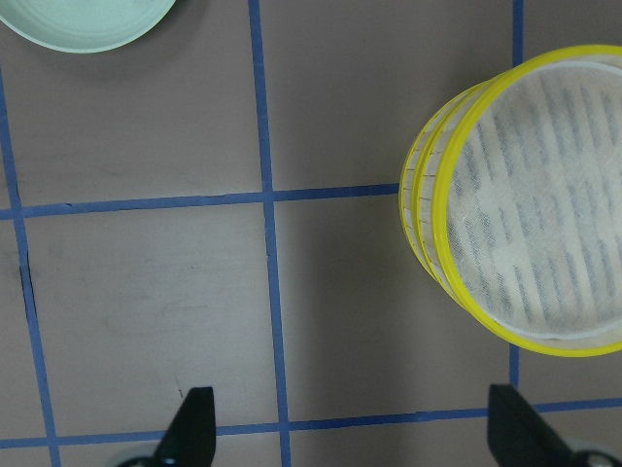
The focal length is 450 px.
does the camera sit more than 6.9 inches from the steamer seen at 530,195

yes

Looking at this photo, is point 293,325 or point 581,298 farther from where the picture was taken?

point 293,325

At what distance from the camera does point 559,270 appear?

14.2 inches

